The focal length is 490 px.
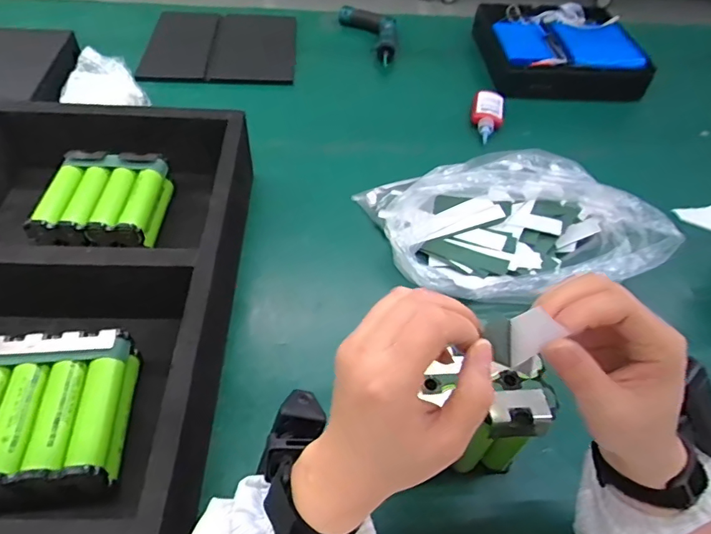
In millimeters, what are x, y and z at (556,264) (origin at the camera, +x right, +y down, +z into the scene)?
(276, -4, 670)

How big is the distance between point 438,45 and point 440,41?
0.47 inches

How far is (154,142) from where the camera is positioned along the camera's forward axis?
682 mm

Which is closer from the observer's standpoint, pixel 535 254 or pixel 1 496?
pixel 1 496

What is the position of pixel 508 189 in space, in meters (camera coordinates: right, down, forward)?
(0.218, -0.111, 0.696)

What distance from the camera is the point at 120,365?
482mm

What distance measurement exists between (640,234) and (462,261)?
262 mm

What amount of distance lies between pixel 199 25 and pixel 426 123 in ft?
2.230

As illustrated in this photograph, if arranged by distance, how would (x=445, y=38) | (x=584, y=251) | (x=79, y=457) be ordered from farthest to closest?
(x=445, y=38), (x=584, y=251), (x=79, y=457)

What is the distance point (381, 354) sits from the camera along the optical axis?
0.772ft

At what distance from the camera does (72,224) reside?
0.583 metres

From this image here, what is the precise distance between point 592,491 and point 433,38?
114.9 centimetres

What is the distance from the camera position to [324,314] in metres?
0.634

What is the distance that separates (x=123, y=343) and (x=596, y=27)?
1.264 meters

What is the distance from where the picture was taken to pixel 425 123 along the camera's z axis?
1.447m

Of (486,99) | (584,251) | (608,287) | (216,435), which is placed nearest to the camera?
(608,287)

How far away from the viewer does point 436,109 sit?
139.5 centimetres

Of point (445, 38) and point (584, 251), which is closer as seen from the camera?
point (584, 251)

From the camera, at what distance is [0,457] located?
0.414 m

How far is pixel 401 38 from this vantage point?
4.344 ft

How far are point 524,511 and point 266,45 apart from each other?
919 mm

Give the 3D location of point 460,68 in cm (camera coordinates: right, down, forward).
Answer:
(26.8, -50.7, 124.4)

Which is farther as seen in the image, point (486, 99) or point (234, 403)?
point (486, 99)
